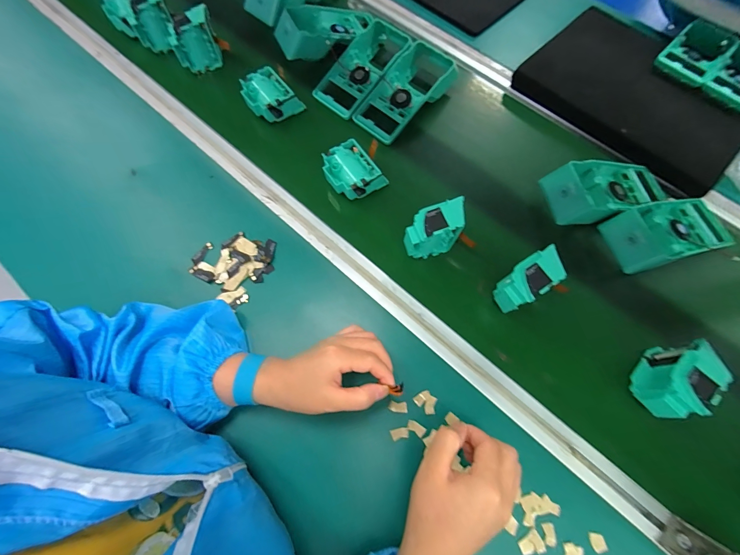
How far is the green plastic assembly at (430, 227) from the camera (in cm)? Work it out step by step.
Opposite edges: (463, 197), (409, 255)
Physical span ≈ 10.6 cm
Span in the image = sqrt((463 - 409)^2 + (255 - 197)^2) = 79 px
Focal length ≈ 320 px
Distance = focal length * physical span / span in the image = 320 * 10.6 / 79 = 42.9 cm
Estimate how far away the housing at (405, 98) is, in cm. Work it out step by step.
Opposite edges: (442, 53), (372, 135)
Physical span ≈ 17.9 cm
Span in the image = sqrt((442 - 372)^2 + (135 - 53)^2) = 108 px
Distance = focal length * physical span / span in the image = 320 * 17.9 / 108 = 53.0 cm
